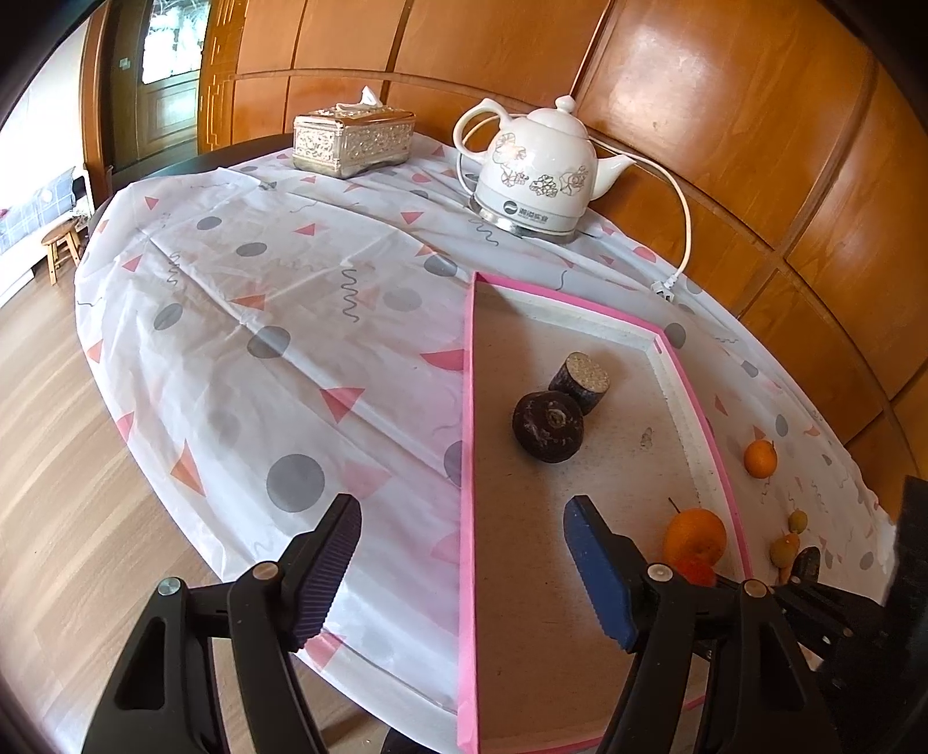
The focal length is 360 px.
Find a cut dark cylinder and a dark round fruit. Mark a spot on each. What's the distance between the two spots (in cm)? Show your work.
Cut dark cylinder: pixel (581, 378), depth: about 21.7 cm
Dark round fruit: pixel (549, 417), depth: about 19.5 cm
Difference in the image plane: about 3.6 cm
Depth difference = 21.7 - 19.5 = 2.2 cm
Distance = sqrt(difference in the image plane^2 + depth difference^2) = sqrt(3.6^2 + 2.2^2) = 4.2 cm
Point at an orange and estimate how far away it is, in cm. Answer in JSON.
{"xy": [694, 532], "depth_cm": 16.0}
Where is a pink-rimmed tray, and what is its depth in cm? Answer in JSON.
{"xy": [543, 676], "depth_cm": 12.8}
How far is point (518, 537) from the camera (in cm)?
17.0
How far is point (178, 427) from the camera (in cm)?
16.6
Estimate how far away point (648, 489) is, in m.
0.21
